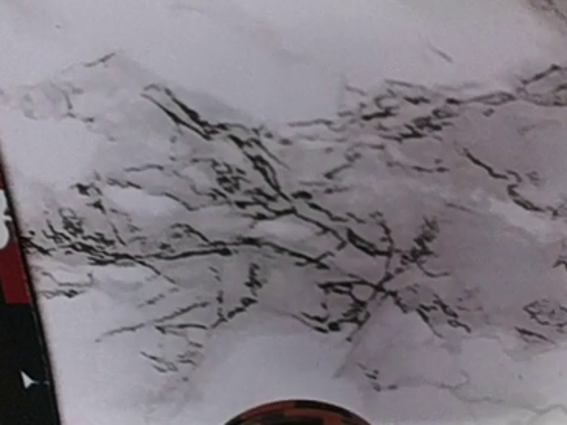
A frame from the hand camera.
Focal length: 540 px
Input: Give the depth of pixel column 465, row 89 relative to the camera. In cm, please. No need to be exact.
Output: 13cm or so.
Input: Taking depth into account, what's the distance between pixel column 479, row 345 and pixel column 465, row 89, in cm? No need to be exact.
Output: About 6cm, straight-line.
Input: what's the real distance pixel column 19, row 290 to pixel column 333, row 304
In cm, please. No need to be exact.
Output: Somewhere around 8cm.
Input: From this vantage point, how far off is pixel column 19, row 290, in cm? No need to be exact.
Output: 13cm or so.
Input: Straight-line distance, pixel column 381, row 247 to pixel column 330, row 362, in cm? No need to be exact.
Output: Roughly 3cm.
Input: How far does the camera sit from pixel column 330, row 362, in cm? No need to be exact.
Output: The camera is 13cm from pixel column 330, row 362.
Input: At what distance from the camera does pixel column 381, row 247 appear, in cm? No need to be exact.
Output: That's 13cm.
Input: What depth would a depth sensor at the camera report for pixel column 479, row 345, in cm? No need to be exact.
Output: 13cm from the camera.
